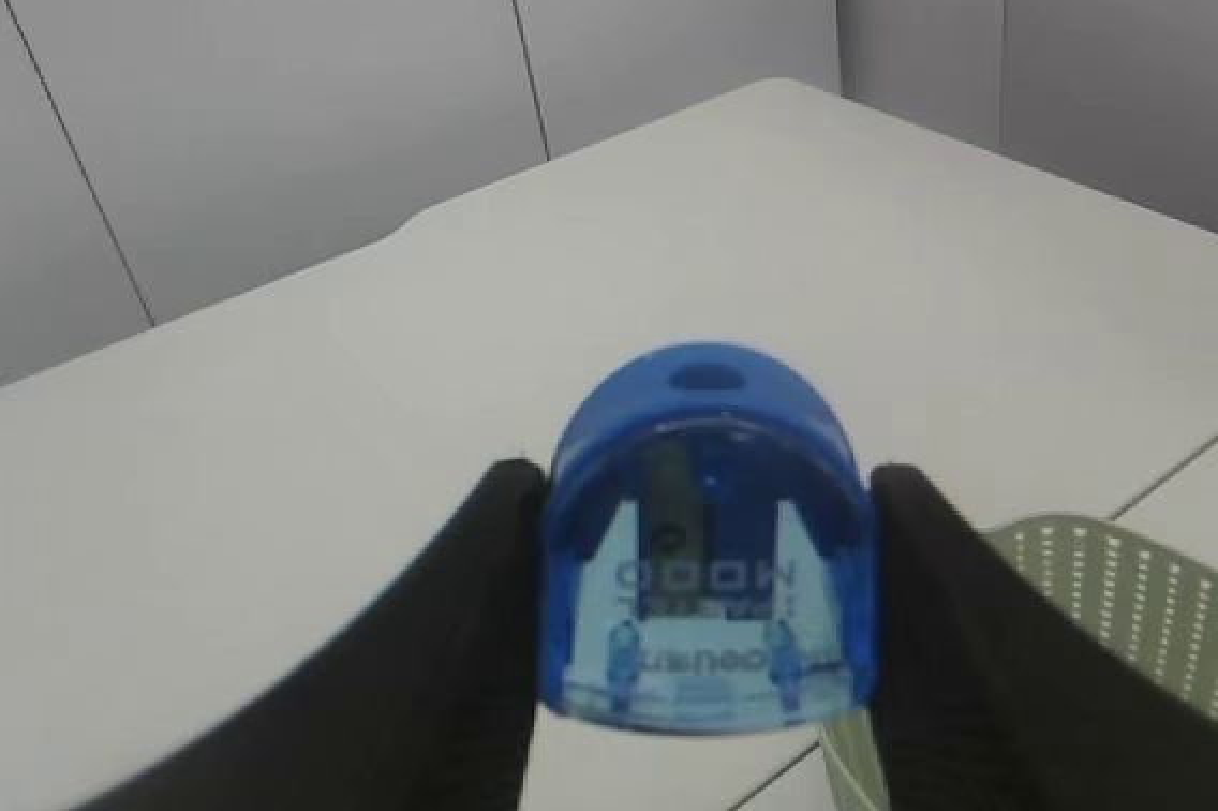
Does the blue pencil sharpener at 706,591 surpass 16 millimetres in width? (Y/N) Y
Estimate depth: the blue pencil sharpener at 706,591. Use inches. 4.2 inches
